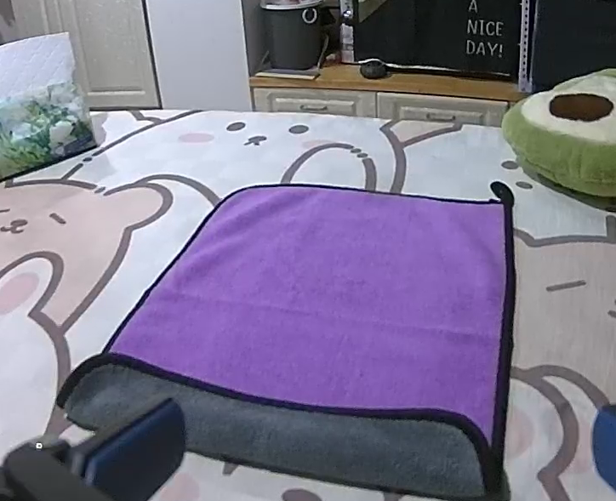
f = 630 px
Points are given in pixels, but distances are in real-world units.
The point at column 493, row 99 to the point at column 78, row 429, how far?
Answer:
204.5 centimetres
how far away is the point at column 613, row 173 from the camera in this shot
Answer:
54.3 centimetres
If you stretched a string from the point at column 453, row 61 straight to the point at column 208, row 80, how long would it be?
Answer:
98.0 centimetres
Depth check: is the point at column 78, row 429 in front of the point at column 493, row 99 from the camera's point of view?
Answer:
yes
